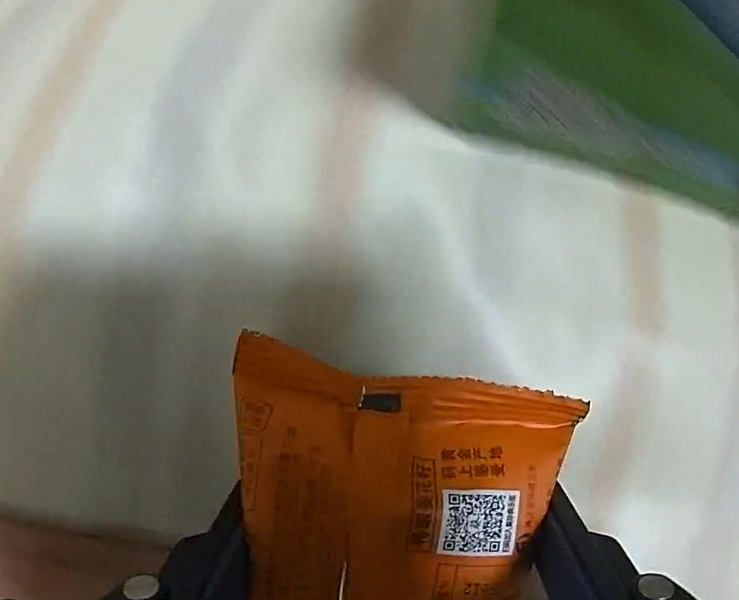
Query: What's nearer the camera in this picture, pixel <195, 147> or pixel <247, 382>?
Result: Pixel <247, 382>.
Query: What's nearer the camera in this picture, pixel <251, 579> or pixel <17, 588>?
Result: Pixel <251, 579>.
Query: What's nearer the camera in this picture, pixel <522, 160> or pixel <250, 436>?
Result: Pixel <250, 436>.
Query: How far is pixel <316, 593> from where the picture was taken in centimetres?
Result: About 8.9 centimetres.
